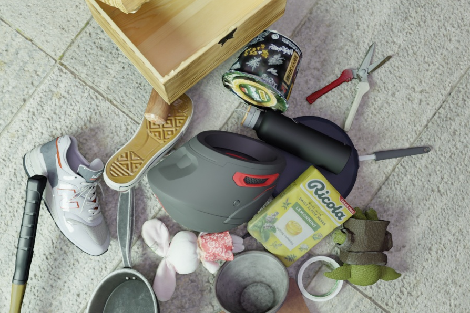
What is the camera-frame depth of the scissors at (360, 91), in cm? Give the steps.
Edges: (306, 100), (391, 56)
True size across the view ≈ 19.4 cm
Size in pixels = √((391 − 306)² + (100 − 56)²) = 96 px
Focal length ≈ 480 px
Distance from the camera = focal length × true size ÷ size in pixels = 480 × 19.4 ÷ 96 = 97.0 cm
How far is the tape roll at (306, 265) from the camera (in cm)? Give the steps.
Edges: (296, 281), (343, 281)
True size across the view ≈ 9.6 cm
Size in pixels = 343 − 296 = 47 px
Distance from the camera = focal length × true size ÷ size in pixels = 480 × 9.6 ÷ 47 = 98.0 cm
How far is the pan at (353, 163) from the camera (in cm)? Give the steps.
Edges: (295, 119), (430, 149)
True size across the view ≈ 28.1 cm
Size in pixels = √((430 − 295)² + (149 − 119)²) = 138 px
Distance from the camera = focal length × true size ÷ size in pixels = 480 × 28.1 ÷ 138 = 97.7 cm
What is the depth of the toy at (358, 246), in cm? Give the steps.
Edges: (357, 207), (357, 285)
True size across the view ≈ 15.6 cm
Size in pixels = 285 − 207 = 78 px
Distance from the camera = focal length × true size ÷ size in pixels = 480 × 15.6 ÷ 78 = 96.0 cm
